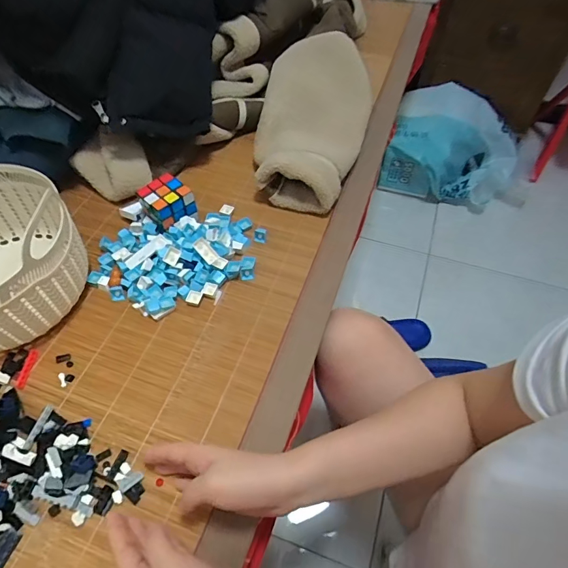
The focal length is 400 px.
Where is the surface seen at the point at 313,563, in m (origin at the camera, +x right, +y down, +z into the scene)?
(0.055, 0.528, 0.760)

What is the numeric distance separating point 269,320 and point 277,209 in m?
0.20

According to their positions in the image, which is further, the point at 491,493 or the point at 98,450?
the point at 98,450

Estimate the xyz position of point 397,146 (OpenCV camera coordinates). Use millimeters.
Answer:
(340, -412, 1207)

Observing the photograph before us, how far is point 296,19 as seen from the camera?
0.84 metres

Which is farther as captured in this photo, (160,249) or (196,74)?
(196,74)

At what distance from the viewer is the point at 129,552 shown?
34.0 centimetres

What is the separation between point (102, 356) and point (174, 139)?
0.36 meters

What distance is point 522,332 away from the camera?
39.94 inches

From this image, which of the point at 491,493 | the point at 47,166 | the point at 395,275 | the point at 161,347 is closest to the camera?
the point at 491,493

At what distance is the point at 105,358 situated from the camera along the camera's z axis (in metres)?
0.50

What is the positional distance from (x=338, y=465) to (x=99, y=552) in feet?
0.81

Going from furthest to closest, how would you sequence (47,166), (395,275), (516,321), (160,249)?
(395,275), (516,321), (47,166), (160,249)

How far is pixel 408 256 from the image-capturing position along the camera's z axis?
123.2 cm

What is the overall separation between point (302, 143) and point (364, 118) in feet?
0.50

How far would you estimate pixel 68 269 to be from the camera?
48.9 centimetres

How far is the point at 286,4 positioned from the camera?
82.4cm

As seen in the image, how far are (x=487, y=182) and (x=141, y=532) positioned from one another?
4.575 feet

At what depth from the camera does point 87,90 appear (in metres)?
0.59

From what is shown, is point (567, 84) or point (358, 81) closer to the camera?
point (358, 81)

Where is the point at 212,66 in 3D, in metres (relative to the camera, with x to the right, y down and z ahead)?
(-0.125, -0.382, 0.706)

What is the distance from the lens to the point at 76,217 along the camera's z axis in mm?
633

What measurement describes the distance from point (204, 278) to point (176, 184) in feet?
0.50
